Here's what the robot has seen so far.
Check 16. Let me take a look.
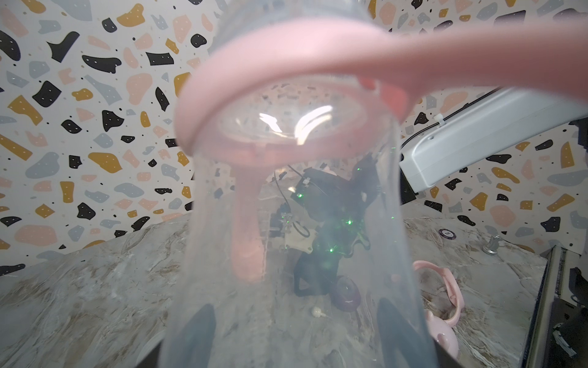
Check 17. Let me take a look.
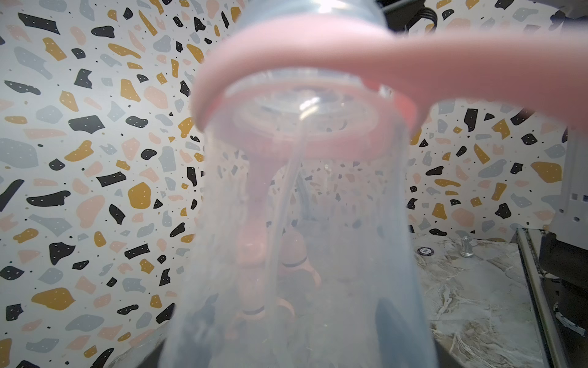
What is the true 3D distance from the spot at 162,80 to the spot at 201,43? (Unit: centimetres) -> 19.4cm.
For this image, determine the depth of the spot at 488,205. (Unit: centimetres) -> 61.4cm.
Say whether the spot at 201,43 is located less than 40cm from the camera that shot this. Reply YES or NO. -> NO.
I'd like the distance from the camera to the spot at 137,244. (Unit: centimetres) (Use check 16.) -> 51.7cm.
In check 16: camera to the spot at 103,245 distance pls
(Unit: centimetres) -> 51.2cm.
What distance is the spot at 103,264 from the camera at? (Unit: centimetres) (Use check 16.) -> 46.5cm.
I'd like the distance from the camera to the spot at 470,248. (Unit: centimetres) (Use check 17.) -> 55.5cm.
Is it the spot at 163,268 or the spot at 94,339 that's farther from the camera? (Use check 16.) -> The spot at 163,268.
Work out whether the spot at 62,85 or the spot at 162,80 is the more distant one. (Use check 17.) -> The spot at 162,80.
